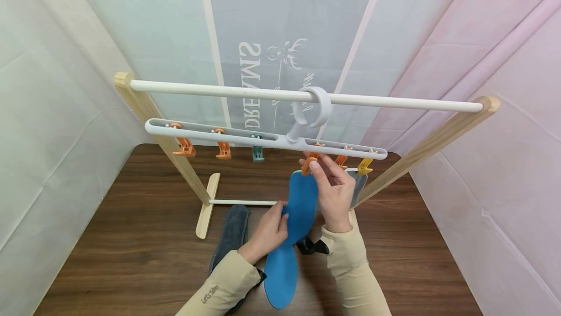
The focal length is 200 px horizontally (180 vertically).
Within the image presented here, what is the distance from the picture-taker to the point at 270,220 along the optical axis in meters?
0.403

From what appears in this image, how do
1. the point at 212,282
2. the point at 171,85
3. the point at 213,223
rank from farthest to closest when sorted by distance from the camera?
the point at 213,223
the point at 212,282
the point at 171,85

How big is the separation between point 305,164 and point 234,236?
32.9 cm

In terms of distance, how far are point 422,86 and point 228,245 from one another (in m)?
0.693

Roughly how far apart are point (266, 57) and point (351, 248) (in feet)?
1.523

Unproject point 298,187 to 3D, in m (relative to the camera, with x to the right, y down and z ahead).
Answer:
(0.041, 0.062, 0.391)

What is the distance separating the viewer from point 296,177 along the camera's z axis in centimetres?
38.1

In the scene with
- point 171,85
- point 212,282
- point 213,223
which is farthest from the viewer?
point 213,223

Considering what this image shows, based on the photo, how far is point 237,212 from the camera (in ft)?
1.894

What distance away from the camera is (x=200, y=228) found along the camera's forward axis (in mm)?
543

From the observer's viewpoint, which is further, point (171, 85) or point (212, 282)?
point (212, 282)

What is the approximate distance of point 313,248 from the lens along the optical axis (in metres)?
0.343

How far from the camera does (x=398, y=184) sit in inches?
28.17

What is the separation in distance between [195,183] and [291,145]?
0.917ft

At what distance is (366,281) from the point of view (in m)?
0.329

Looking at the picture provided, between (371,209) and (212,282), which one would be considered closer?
(212,282)

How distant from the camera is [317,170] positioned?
1.055ft

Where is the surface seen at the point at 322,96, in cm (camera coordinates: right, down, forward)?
(5.0, -7.6, 22.5)

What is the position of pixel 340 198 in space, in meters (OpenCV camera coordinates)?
(0.098, 0.070, 0.316)

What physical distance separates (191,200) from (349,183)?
19.15 inches

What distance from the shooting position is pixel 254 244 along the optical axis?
1.236 feet

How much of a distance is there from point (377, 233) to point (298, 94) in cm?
54.0
